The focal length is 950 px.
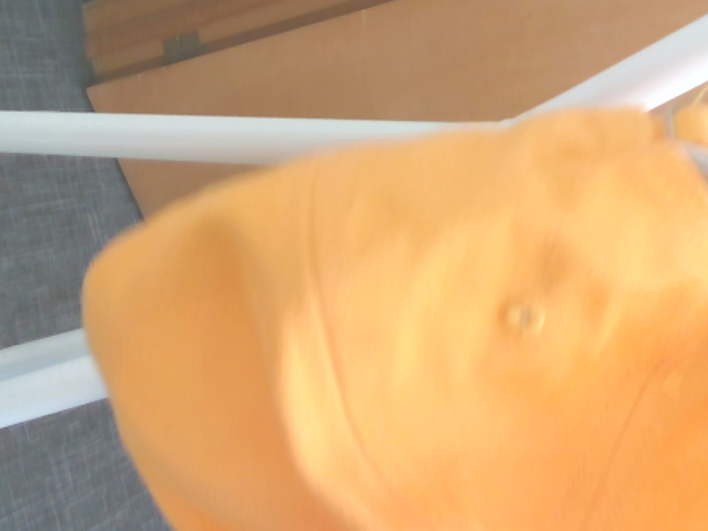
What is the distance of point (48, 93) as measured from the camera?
5.246 ft

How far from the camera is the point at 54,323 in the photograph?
154.3cm

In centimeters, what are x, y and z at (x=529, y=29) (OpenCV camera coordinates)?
(26.2, -35.4, 141.0)

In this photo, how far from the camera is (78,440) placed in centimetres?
152.1

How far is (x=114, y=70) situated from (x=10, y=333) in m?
0.508

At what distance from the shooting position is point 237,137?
13.96 inches

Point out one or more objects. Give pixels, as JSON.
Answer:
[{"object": "cap", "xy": [533, 383]}]

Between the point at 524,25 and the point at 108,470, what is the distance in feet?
3.130

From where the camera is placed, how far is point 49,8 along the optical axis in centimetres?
161.7

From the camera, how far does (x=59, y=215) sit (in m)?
1.573

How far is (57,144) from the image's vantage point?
0.382 metres

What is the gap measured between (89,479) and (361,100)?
73.1cm

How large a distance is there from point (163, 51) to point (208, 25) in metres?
0.097

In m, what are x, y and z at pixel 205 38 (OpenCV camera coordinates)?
(-0.249, -0.383, 1.619)

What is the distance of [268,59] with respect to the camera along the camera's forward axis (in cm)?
157.1
